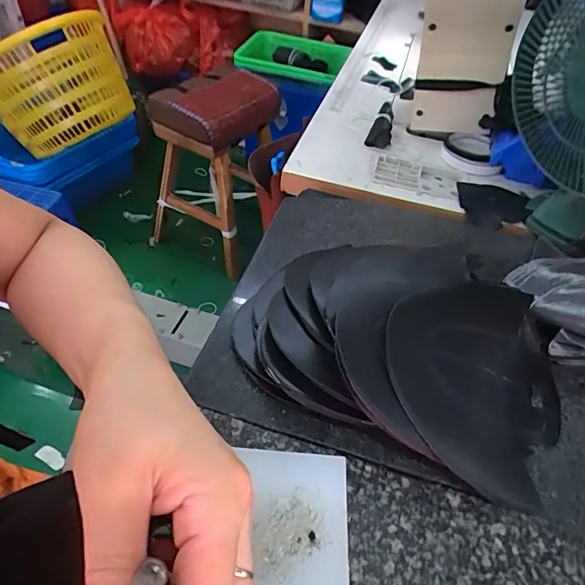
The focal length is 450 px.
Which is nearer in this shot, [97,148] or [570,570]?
[570,570]

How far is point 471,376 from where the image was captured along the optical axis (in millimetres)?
378

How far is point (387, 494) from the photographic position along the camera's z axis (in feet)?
1.121

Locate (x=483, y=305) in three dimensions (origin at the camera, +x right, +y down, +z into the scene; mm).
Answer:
(175, 12, 411)

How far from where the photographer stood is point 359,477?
350mm

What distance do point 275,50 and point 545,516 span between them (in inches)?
65.21

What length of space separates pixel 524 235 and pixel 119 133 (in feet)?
5.281

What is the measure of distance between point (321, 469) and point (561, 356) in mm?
265

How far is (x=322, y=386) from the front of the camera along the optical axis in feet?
1.225

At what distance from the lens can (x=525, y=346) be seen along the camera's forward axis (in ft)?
1.353

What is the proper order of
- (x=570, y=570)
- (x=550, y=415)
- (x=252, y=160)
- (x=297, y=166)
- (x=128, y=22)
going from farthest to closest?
1. (x=128, y=22)
2. (x=252, y=160)
3. (x=297, y=166)
4. (x=550, y=415)
5. (x=570, y=570)

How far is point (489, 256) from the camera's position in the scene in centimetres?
51.0

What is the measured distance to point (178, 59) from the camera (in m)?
1.861

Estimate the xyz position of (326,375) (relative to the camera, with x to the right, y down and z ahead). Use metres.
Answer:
(0.029, 0.071, 0.380)

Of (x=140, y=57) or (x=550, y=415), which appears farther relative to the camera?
(x=140, y=57)

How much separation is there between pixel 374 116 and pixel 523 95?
0.817 ft

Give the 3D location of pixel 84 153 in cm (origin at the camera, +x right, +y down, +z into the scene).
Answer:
(-82.1, -54.6, 176.5)

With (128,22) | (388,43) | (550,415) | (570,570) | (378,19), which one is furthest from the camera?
(128,22)

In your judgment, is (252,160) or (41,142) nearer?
(252,160)

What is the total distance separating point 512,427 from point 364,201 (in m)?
0.361

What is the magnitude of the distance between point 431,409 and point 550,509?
11.5 centimetres

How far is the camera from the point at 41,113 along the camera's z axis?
1.360m

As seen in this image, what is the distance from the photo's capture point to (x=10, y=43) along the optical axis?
1246 mm
